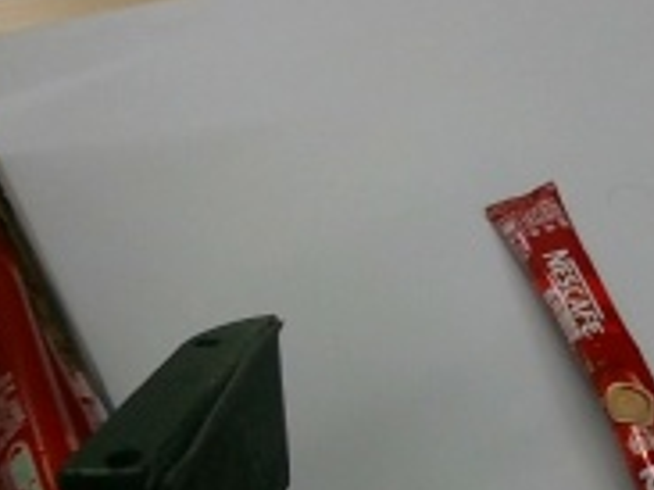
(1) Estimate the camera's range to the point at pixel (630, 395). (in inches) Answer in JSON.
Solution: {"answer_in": 7.6}
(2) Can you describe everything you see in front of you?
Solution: A slim red stick packet with white NESCAFE lettering lies on a plain, pale surface at the right, running out of view. Part of a red, shiny package shows at the left edge. A dark gripper finger reaches in from the bottom.
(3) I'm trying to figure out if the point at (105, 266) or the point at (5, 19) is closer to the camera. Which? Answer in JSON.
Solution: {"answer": "point at (105, 266)"}
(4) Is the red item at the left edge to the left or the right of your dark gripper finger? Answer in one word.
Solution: Left
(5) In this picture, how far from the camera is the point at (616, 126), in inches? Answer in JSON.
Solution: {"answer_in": 12.1}
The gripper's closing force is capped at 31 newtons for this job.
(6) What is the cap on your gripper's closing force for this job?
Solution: 31 newtons
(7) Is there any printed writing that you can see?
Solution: Yes, there is printed writing in view.
